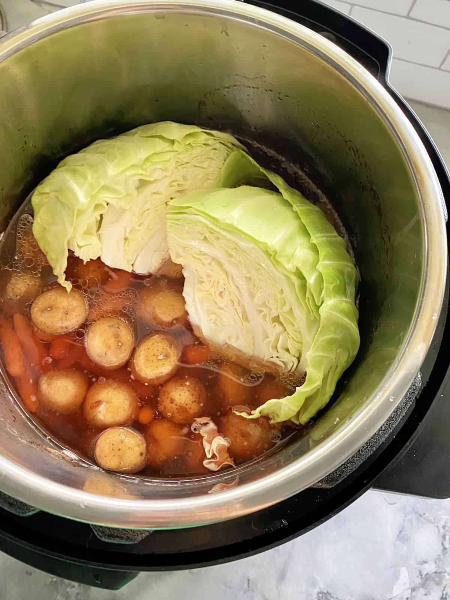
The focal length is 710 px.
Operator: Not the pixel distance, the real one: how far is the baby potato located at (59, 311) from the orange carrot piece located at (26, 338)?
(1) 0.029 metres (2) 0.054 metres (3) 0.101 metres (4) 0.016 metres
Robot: (1) 0.029 metres
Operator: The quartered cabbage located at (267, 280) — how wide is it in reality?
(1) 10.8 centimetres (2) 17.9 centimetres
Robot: (1) 10.8 centimetres
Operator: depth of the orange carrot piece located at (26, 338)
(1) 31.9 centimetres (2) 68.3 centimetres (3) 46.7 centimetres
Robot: (3) 46.7 centimetres
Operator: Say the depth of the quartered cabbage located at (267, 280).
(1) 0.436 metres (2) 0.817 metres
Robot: (1) 0.436 metres
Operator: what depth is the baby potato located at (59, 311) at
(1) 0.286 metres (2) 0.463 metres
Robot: (2) 0.463 metres
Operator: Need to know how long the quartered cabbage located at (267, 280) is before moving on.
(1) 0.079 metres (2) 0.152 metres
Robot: (2) 0.152 metres
